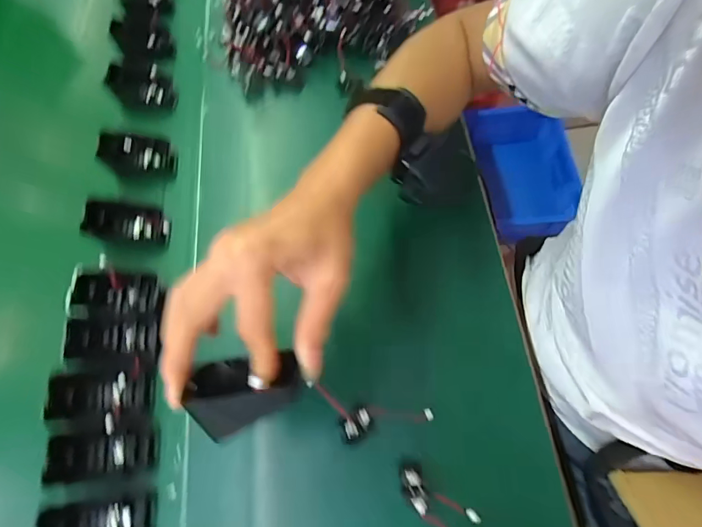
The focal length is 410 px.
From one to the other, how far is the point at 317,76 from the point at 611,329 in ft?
1.327

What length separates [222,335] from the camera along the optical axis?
0.886 feet

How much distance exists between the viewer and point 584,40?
24.4cm

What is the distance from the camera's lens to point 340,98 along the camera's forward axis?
48.3 cm

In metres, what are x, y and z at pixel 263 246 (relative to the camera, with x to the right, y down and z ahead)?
(-0.048, -0.009, 0.228)

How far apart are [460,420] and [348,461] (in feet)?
0.370

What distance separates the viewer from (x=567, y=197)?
119.9 centimetres

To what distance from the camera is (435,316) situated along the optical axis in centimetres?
41.3

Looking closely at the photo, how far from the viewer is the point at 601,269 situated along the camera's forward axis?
318 mm

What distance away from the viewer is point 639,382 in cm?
32.2

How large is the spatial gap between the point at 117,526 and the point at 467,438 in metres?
0.298

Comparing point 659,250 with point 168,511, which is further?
point 168,511

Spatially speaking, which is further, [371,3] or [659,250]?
[371,3]

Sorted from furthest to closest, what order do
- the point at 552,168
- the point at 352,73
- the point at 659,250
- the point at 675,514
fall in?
the point at 552,168 > the point at 352,73 > the point at 675,514 > the point at 659,250

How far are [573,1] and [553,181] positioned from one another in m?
1.052

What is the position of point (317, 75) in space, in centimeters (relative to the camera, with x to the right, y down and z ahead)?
(-3.9, -22.1, 48.1)

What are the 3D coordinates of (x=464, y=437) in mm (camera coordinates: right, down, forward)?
(107, 164, 380)

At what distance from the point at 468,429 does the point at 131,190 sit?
1.354 ft

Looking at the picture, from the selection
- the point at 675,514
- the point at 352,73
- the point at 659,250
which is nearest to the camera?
the point at 659,250

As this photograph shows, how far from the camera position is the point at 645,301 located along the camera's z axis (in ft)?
0.964

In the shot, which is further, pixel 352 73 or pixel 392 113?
pixel 352 73

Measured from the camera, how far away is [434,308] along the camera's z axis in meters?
0.413

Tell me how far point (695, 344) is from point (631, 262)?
65 millimetres
